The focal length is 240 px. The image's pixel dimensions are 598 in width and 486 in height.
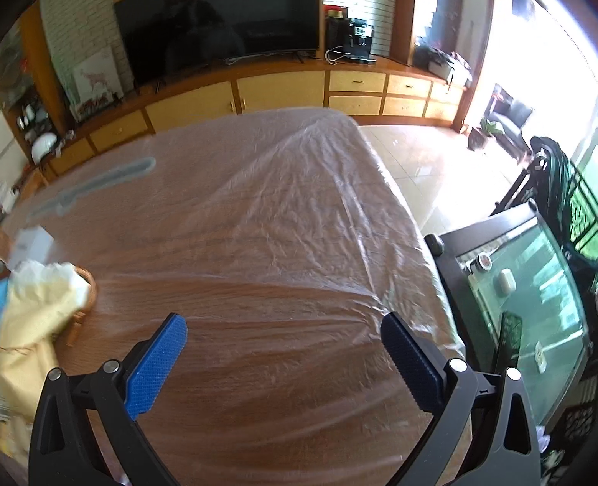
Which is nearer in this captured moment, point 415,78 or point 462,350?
point 462,350

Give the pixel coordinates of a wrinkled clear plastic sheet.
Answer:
(297, 193)

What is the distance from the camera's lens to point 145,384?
59 millimetres

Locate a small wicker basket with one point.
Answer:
(88, 288)

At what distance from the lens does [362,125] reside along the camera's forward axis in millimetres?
1603

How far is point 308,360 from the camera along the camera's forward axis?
0.107m

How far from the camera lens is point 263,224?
0.491 feet

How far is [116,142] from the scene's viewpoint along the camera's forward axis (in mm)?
1095

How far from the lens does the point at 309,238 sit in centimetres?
14.4

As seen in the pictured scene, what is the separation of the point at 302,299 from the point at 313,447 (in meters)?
0.080

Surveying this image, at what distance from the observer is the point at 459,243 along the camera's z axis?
1.342 ft

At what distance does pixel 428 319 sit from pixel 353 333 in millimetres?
46

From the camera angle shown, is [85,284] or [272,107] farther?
[272,107]

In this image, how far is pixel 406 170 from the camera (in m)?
1.349

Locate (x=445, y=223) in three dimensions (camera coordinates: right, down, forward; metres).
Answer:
(0.818, -0.117, 1.130)

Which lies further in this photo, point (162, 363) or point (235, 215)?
point (235, 215)

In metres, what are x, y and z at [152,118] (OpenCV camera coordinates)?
(-0.876, -0.777, 1.087)

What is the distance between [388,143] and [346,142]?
5.137 ft

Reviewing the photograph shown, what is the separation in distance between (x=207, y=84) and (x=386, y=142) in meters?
1.244
